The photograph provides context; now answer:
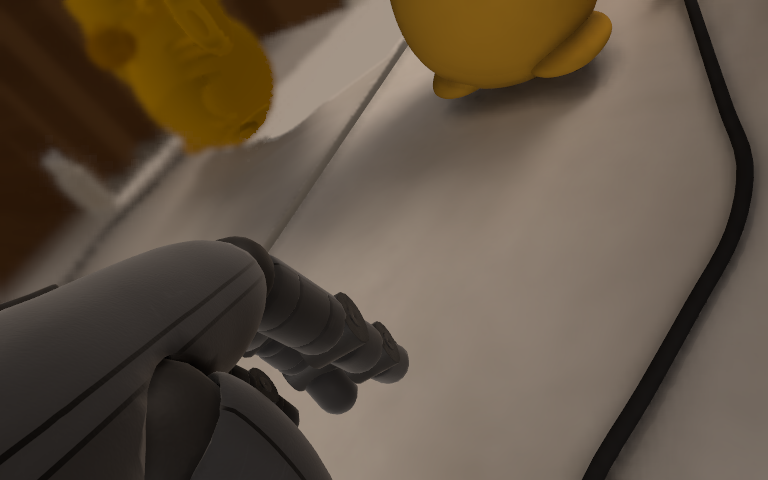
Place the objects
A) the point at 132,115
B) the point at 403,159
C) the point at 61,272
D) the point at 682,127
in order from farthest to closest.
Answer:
the point at 403,159, the point at 132,115, the point at 61,272, the point at 682,127

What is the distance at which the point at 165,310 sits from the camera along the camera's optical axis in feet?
0.298

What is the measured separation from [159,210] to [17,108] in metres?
0.235

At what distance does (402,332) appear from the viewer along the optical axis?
2.414 ft

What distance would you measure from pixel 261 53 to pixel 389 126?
275 mm

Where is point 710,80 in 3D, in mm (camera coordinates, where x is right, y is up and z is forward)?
(411, 201, 734)

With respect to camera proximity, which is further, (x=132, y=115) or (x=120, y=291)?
(x=132, y=115)

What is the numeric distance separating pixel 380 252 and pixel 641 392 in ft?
1.484

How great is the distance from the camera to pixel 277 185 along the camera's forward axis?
1097 millimetres

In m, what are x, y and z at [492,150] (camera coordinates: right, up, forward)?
(0.168, 0.139, 0.902)

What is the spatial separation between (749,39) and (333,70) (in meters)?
0.743

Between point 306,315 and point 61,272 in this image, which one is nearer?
point 306,315

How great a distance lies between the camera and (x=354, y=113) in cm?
125.9

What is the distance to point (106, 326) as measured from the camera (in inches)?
3.11

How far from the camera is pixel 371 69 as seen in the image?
4.275 ft

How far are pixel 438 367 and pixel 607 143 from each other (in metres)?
0.376

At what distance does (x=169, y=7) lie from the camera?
939 mm

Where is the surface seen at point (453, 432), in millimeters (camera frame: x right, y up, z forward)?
(71, -198, 598)

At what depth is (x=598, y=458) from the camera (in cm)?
47.7

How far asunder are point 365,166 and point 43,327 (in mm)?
1021

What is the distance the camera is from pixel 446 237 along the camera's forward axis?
0.818m

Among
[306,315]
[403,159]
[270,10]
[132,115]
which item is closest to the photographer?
[306,315]

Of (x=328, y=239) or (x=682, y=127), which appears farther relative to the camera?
(x=328, y=239)
